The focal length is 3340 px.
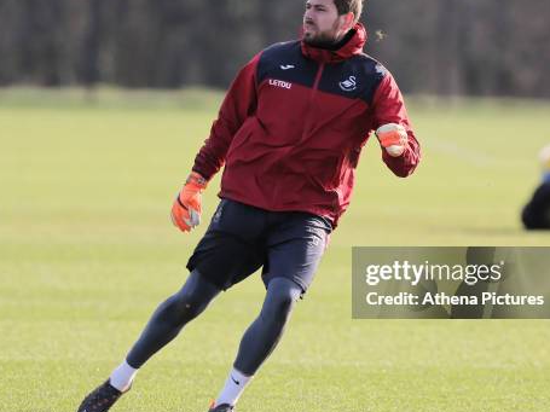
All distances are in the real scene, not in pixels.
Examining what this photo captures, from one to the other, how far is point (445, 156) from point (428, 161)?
342cm

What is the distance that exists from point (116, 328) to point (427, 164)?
4632 cm

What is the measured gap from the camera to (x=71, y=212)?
1682 inches

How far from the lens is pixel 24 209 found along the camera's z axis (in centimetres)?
4329

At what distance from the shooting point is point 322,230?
15.4m

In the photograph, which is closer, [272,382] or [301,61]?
[301,61]

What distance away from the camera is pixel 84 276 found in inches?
1143

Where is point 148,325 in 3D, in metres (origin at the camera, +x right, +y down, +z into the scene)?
(-0.59, 0.55, 15.40)

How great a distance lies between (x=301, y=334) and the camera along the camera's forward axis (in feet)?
75.4

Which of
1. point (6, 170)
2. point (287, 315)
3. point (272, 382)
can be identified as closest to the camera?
point (287, 315)

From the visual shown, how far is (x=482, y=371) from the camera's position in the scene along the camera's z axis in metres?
20.0

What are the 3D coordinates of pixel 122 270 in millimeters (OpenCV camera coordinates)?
(-1375, 579, 30130)

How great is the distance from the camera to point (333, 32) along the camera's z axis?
14873 millimetres

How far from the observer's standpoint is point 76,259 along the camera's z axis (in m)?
31.7

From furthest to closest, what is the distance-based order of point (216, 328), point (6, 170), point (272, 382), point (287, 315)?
point (6, 170), point (216, 328), point (272, 382), point (287, 315)

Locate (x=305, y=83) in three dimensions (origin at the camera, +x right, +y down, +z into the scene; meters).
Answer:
(0.14, -0.55, 15.03)

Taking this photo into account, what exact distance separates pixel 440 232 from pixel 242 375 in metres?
23.5

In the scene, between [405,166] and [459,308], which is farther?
[459,308]

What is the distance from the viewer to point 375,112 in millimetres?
15107

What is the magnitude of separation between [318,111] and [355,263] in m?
16.2

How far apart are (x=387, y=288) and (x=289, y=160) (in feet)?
28.9

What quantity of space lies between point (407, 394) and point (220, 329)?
5.29m

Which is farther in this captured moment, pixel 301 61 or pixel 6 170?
pixel 6 170
